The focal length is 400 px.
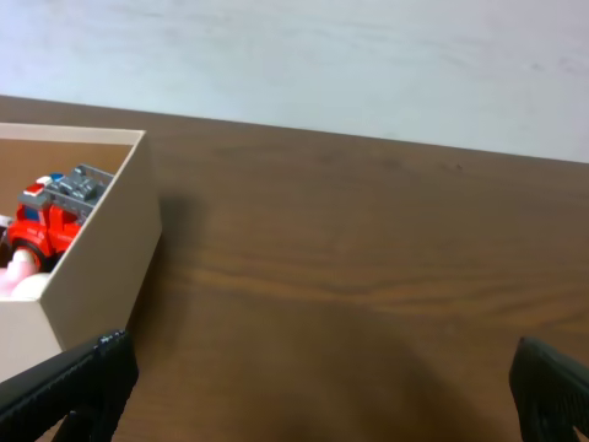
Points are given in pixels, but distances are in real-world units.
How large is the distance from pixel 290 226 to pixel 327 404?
19.3cm

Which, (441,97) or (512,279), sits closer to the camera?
(512,279)

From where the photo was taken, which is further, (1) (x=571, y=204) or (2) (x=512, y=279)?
(1) (x=571, y=204)

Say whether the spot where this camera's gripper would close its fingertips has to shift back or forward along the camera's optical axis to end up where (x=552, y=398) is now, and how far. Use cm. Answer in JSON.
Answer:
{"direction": "back", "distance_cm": 1.9}

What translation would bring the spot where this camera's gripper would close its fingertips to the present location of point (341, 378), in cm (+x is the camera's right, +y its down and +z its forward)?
(2.8, 7.5, 17.9)

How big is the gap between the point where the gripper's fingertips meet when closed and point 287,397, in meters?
0.185

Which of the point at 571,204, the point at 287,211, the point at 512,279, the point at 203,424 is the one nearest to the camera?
the point at 203,424

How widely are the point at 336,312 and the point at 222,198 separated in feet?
0.643

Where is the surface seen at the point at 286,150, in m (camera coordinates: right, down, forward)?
(-0.010, -0.098, 0.554)

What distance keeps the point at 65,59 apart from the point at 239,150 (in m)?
0.292

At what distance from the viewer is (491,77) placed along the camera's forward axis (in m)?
0.528

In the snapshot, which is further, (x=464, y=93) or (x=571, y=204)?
(x=464, y=93)

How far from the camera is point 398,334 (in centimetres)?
30.7

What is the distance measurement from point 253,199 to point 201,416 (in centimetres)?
24.7

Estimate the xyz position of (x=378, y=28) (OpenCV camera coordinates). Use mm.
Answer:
(110, -250, 509)

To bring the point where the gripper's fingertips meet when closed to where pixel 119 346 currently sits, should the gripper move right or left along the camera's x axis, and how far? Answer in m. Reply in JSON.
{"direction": "left", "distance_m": 0.045}

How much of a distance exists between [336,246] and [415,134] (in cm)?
28.9

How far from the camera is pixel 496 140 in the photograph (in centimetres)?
58.1

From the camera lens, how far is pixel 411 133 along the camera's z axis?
590 millimetres

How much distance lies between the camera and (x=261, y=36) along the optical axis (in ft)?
1.745

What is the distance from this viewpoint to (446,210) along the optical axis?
0.456 meters

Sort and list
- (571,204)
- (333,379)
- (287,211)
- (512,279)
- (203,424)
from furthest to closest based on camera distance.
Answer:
1. (571,204)
2. (287,211)
3. (512,279)
4. (333,379)
5. (203,424)

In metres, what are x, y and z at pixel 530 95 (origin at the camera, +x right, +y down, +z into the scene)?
(0.332, -0.177, 0.535)

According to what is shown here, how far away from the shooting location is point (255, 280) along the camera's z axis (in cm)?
34.8

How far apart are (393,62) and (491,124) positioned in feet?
0.578

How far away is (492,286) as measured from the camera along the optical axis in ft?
1.166

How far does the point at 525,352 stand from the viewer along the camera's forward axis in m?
0.086
